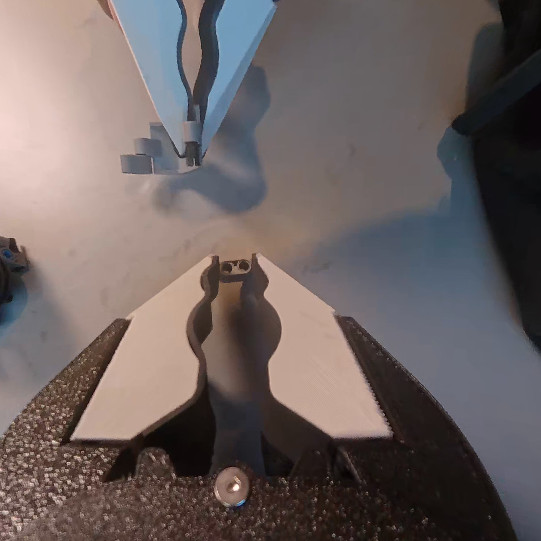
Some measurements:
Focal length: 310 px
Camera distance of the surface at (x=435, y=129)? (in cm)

Roughly 19.3 cm from the viewpoint.

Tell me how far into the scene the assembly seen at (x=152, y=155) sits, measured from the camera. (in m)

Maybe 0.165 m.

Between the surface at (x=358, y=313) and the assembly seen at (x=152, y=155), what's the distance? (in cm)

About 13.6 cm, straight-line.

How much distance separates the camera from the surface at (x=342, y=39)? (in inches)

Somewhere near 8.0 in.

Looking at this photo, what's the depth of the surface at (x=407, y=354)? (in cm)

Roughly 15.5 cm from the viewpoint.

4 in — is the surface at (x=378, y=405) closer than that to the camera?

yes

